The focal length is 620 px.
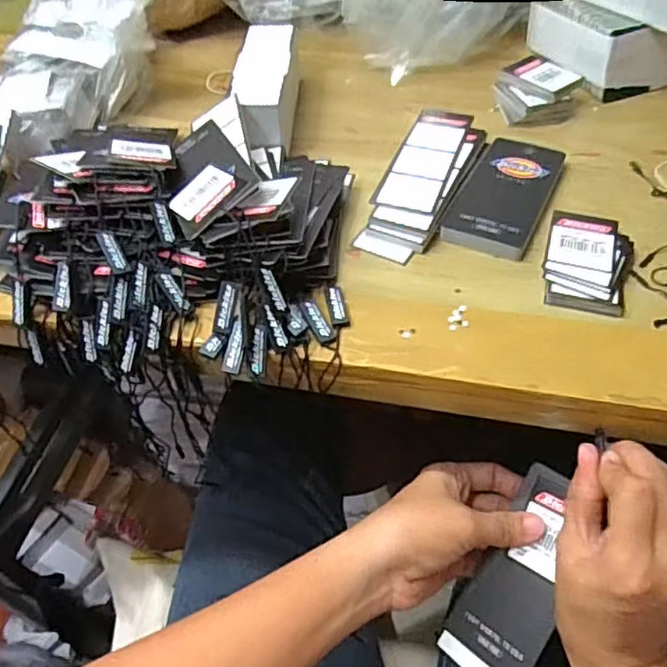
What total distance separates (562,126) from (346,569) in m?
0.346

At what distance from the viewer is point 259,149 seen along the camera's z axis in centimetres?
40.8

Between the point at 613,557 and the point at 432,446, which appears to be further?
the point at 432,446

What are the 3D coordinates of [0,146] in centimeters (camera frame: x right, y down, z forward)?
(-21.8, -12.2, 40.3)

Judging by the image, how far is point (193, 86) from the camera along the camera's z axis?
506 mm

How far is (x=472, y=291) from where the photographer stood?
34.5 centimetres

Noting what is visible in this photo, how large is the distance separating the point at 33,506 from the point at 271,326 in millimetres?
683

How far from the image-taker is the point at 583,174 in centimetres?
41.4

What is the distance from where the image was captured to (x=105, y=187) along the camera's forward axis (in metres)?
0.345

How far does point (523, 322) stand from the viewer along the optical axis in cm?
32.9

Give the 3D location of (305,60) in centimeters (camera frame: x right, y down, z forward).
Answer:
(-2.4, -23.3, 52.7)

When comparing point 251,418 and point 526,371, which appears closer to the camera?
point 526,371

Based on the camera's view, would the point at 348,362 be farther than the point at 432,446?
No

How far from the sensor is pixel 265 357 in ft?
1.050

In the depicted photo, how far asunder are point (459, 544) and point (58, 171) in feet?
0.979

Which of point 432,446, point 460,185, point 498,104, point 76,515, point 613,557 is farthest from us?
point 76,515

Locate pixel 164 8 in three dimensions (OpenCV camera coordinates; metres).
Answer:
(-0.146, -0.280, 0.533)

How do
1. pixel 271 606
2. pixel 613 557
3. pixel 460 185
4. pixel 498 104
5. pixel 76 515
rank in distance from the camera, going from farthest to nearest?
pixel 76 515, pixel 498 104, pixel 460 185, pixel 271 606, pixel 613 557

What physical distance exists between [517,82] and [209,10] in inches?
11.42

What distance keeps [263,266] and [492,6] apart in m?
0.342

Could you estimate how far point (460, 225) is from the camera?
14.68 inches

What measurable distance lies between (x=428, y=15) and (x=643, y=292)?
288 mm

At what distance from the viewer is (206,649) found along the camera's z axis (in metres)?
0.283
